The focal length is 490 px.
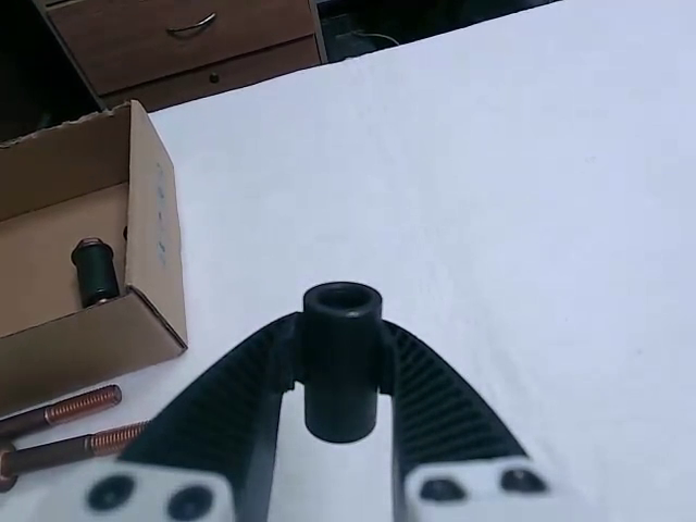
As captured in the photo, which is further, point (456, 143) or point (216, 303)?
point (456, 143)

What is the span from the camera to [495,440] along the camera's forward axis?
88mm

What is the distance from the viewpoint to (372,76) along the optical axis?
333mm

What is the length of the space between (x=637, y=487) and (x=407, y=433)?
4.73 inches

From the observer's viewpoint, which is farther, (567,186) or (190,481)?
(567,186)

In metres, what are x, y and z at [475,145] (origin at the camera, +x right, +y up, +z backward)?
(0.073, 0.061, -0.275)

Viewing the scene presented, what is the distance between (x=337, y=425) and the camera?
0.425ft

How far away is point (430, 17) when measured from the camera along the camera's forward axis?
1.287 m

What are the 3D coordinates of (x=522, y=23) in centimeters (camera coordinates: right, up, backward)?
(12.2, 15.9, -34.0)

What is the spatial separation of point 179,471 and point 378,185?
20.9 centimetres

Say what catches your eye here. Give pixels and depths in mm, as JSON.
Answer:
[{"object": "box", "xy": [153, 249], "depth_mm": 220}, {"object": "upright black sleeve", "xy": [340, 369], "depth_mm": 124}]

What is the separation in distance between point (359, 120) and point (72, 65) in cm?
74.6

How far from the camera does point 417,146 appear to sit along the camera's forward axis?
283 mm

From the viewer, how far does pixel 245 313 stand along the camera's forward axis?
0.234 m

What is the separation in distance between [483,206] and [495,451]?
17.7cm

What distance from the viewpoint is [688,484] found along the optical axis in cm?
16.0

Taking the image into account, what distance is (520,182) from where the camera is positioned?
252mm
